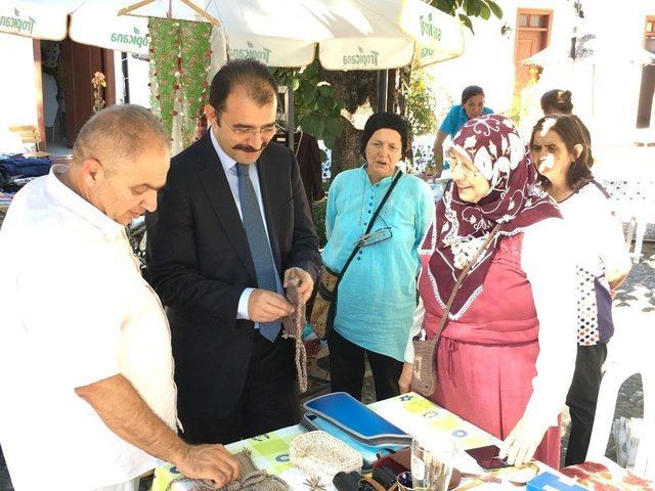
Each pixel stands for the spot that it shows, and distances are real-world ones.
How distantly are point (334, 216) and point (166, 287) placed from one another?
1435 mm

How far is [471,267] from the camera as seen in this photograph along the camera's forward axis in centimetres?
208

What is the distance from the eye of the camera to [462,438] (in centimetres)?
189

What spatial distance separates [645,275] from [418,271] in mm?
5297

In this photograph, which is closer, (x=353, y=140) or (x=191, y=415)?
(x=191, y=415)

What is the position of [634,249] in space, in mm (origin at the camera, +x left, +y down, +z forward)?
(-4240, 50, 8570)

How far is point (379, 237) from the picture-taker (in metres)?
3.12

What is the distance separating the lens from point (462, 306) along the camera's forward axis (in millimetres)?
2092

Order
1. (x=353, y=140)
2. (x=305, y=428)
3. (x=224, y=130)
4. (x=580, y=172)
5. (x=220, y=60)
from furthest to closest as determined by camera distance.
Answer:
(x=353, y=140)
(x=220, y=60)
(x=580, y=172)
(x=224, y=130)
(x=305, y=428)

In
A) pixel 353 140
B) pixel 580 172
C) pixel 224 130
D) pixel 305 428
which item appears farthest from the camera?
pixel 353 140

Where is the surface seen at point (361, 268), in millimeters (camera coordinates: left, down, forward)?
(-173, 116, 3133)

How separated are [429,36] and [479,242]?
116 inches

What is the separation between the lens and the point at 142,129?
5.08 ft

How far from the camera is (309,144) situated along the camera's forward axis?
245 inches

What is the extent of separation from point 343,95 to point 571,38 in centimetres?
1341

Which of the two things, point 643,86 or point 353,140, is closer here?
point 353,140

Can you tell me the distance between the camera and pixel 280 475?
1647 mm

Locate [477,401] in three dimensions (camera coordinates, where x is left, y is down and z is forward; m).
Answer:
(-0.52, 0.54, 2.14)

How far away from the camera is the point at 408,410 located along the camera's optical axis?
2.06 m

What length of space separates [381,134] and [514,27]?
52.2ft

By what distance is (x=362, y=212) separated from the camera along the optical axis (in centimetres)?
320

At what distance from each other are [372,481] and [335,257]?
179 cm

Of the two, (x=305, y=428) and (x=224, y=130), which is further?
(x=224, y=130)
